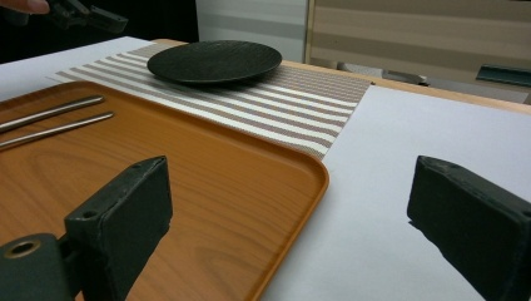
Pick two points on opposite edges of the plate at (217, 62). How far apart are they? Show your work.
Physical span ≈ 20.4 cm
Opposite edges: (147, 67), (280, 57)
Span in pixels = √((280 - 147)² + (67 - 57)²) = 133 px
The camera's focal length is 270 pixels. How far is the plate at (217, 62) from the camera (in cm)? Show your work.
Distance from the camera = focal length × physical span / span in pixels = 270 × 20.4 / 133 = 41.4 cm
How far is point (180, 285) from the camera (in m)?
0.152
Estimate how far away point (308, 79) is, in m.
0.416
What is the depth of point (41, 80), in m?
0.411
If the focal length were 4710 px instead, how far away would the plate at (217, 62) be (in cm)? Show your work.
Distance from the camera = focal length × physical span / span in pixels = 4710 × 20.4 / 133 = 722.4 cm
